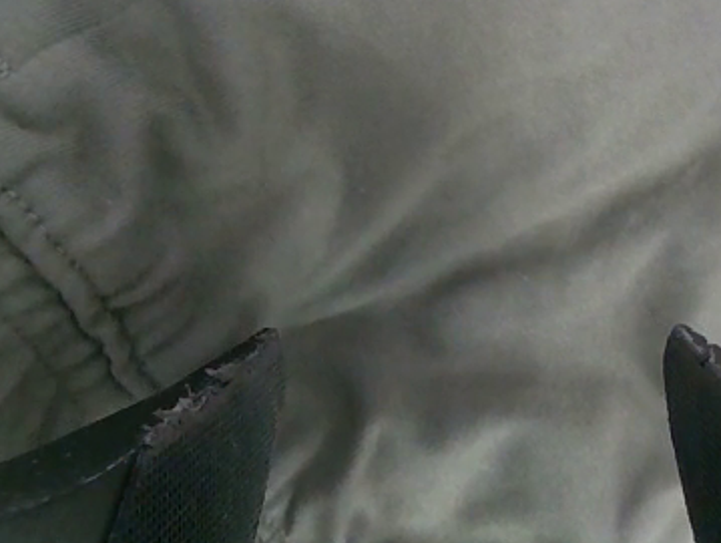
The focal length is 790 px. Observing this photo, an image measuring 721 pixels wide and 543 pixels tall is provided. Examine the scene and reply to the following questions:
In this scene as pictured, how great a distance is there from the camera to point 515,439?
0.642 ft

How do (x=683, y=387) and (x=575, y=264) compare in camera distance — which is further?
(x=575, y=264)

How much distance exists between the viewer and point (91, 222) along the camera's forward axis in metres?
0.151

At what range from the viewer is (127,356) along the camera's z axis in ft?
0.527

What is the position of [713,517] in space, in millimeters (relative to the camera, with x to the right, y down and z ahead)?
(53, 38, 117)

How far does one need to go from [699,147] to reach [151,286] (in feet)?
0.438

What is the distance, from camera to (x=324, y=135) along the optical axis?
0.557 ft

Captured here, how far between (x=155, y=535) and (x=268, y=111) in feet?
0.297

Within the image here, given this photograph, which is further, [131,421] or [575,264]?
[575,264]

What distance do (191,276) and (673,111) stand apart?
0.117 meters

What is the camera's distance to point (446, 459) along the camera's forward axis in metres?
0.191

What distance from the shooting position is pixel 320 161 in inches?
6.77

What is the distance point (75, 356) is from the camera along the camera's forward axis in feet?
0.506

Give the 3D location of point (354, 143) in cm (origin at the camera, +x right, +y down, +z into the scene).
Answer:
(-0.2, -2.7, 17.2)

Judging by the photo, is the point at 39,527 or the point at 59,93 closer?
the point at 39,527

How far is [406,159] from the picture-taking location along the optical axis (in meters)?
0.176

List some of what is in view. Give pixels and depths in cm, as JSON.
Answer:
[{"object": "cloth", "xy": [434, 127], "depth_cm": 17.3}]

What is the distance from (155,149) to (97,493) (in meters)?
0.084
